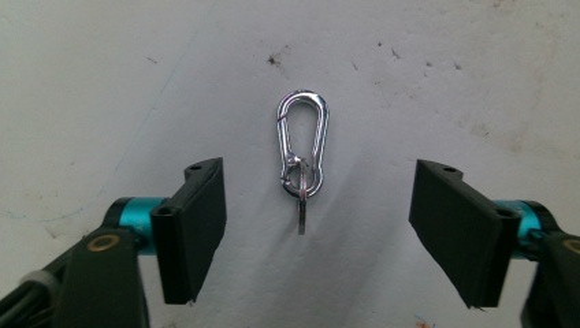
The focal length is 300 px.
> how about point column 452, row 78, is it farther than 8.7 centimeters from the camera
Yes
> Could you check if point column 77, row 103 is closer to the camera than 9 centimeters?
No
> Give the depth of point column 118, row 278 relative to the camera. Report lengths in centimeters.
~5.5 centimeters
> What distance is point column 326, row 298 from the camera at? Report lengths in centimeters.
~12.6 centimeters
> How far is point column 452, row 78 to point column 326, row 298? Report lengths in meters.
~0.117 meters
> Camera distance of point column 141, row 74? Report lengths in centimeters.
~13.9 centimeters
